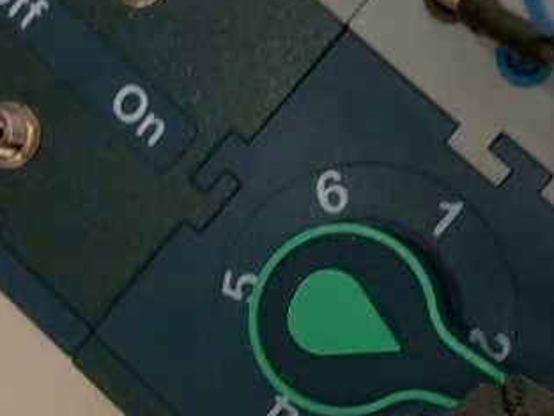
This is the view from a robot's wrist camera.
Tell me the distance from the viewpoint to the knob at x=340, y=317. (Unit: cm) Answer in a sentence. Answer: The camera's distance to the knob at x=340, y=317 comes out to 16.2 cm.
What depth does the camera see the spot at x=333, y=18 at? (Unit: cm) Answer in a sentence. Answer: The distance between the lens and the spot at x=333, y=18 is 18.7 cm.
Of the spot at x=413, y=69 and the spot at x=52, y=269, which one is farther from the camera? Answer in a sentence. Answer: In terms of distance to the camera, between the spot at x=52, y=269 and the spot at x=413, y=69 the larger belongs to the spot at x=52, y=269.
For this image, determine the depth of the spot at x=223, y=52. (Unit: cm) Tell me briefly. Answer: The spot at x=223, y=52 sits 19.6 cm from the camera.
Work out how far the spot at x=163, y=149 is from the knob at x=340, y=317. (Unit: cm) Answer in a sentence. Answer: The segment joining the spot at x=163, y=149 and the knob at x=340, y=317 has a length of 6.6 cm.
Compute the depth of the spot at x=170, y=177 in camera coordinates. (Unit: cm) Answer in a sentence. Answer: Seen from the camera, the spot at x=170, y=177 lies at a depth of 19.8 cm.
